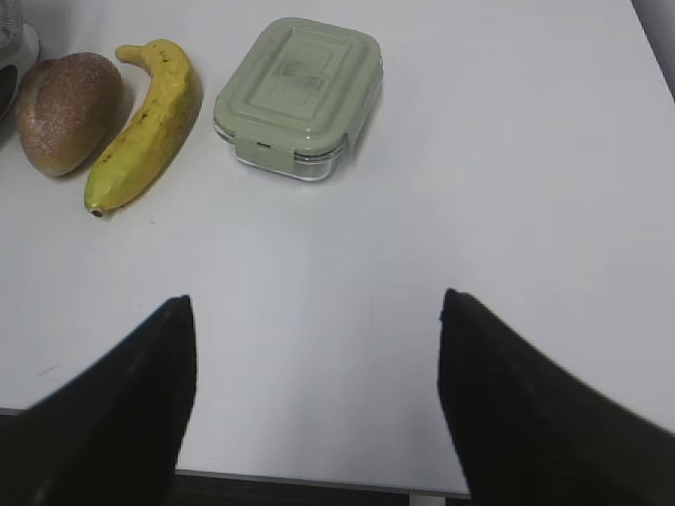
end effector to the bread axial	31.3 centimeters.
fingertip-to-banana distance	32.4 centimeters.
